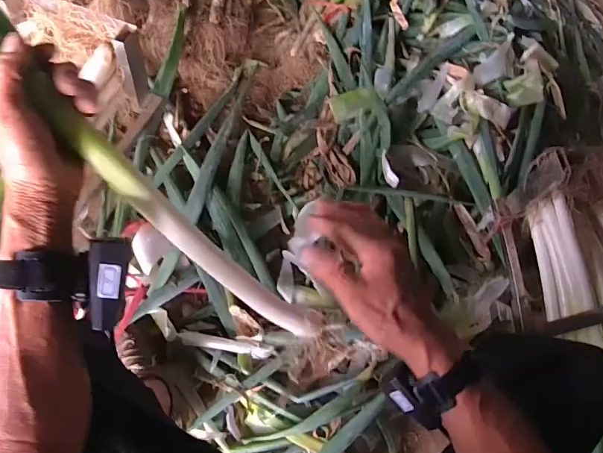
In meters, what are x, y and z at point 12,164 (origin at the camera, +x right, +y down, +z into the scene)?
(-0.196, -0.044, 0.267)

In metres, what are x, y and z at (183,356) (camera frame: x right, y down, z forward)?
(-0.202, 0.233, 0.772)

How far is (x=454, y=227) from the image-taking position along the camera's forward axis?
0.878m

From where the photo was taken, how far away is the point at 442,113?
35.29 inches

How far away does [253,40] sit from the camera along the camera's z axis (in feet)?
3.346

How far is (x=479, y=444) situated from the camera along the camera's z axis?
320 mm

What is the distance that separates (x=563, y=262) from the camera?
0.666 m

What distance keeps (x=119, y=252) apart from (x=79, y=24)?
19.60 inches

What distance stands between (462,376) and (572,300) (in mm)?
428

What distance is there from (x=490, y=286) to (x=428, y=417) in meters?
0.474

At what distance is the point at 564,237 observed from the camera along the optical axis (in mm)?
666

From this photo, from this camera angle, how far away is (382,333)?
0.359 m

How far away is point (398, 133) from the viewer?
92.3 centimetres

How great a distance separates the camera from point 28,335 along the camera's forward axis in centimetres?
26.6

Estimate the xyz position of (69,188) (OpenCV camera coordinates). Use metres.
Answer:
(-0.168, -0.028, 0.302)
